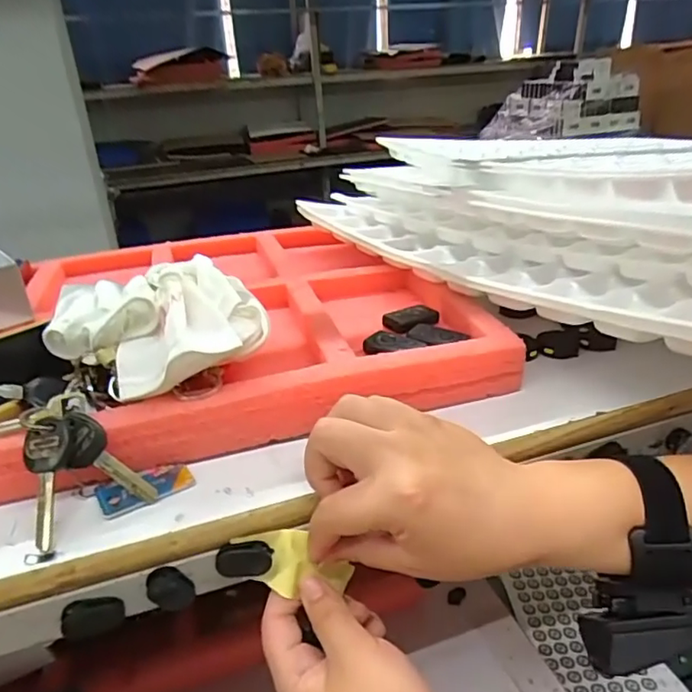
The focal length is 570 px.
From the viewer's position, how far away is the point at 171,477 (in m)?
0.327

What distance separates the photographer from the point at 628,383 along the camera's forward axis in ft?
1.304

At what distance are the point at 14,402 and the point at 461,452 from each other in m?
0.251

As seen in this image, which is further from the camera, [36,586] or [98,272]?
[98,272]

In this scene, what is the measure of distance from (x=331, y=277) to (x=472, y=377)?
18.2 cm

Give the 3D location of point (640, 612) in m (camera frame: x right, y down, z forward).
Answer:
(0.155, 0.140, 0.300)

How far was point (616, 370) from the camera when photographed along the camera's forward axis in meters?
0.414

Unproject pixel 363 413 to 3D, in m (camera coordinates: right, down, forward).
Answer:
(0.009, 0.036, 0.300)

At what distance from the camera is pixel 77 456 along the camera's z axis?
0.997 feet

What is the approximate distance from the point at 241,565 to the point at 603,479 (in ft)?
0.644

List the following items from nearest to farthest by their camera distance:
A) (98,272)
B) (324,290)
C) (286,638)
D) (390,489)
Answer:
(390,489) → (286,638) → (324,290) → (98,272)

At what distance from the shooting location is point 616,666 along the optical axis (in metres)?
0.298

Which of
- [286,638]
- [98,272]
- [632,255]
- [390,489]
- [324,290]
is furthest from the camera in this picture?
[98,272]

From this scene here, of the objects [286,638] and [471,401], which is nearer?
[286,638]

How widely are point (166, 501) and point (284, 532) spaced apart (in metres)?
0.066

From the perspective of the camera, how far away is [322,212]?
614 mm

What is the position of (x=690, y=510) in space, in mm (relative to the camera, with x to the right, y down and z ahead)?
(175, 83, 290)

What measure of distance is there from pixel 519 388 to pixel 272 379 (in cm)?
16.9

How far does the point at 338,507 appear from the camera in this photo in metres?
0.280

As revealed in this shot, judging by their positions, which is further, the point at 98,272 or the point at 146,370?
the point at 98,272

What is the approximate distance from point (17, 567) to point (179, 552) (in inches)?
2.95

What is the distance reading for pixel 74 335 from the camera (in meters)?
0.338

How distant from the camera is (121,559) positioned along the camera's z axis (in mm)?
285
